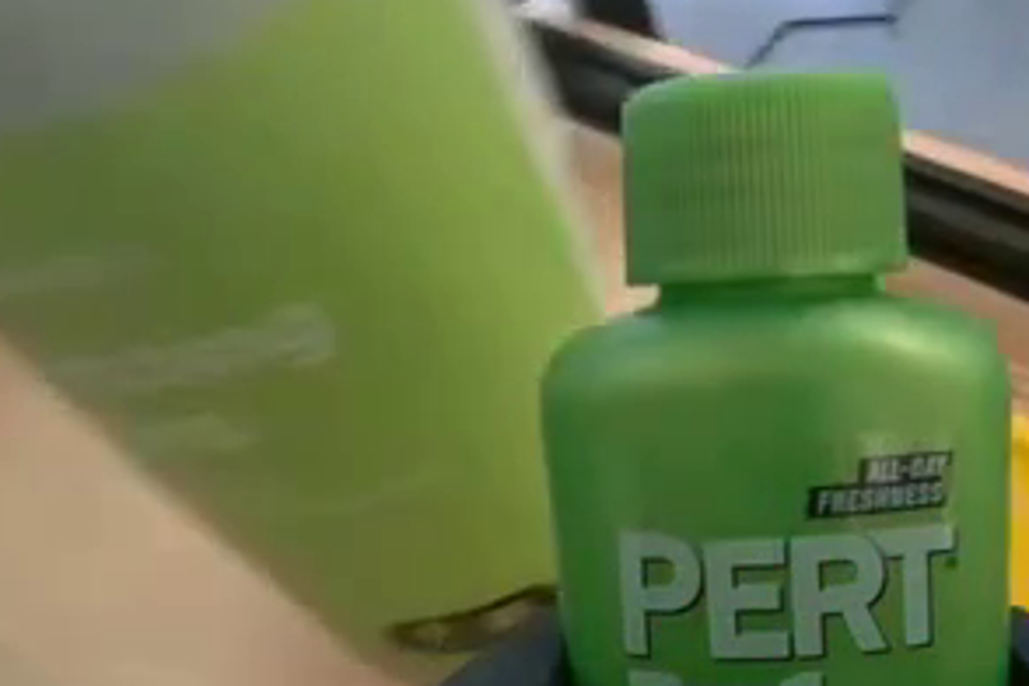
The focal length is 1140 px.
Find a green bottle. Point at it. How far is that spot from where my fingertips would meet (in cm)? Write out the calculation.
Where the fingertips would meet: pixel (793, 648), depth ≈ 10.9 cm
Green bottle: pixel (775, 414), depth ≈ 8.1 cm
Ahead = object depth − fingertip depth = 8.1 − 10.9 = -2.8 cm
Right of the fingertips ≈ -0.4 cm
Down from the fingertips ≈ -2.1 cm
Total distance = √(ahead² + right² + down²) = √((-2.8)² + (-0.4)² + (-2.1)²) = 3.5 cm
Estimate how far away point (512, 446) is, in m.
0.214
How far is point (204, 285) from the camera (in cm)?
15.6
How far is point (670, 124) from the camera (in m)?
0.085
